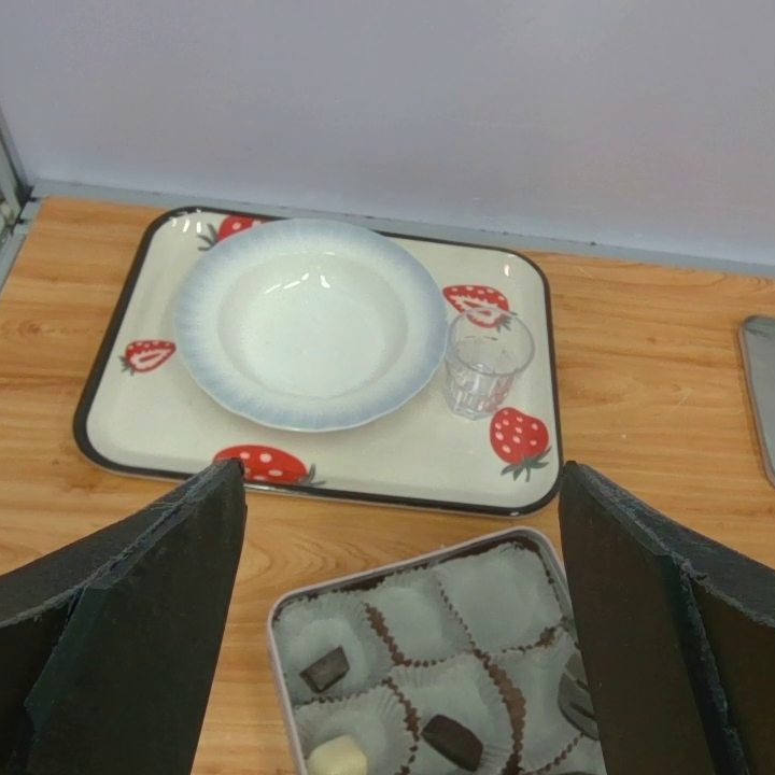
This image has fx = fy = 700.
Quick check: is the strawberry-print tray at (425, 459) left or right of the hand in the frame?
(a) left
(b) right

b

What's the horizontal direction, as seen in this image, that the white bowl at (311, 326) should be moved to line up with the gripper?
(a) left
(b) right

b

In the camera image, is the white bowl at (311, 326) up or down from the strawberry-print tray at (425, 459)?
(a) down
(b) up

b

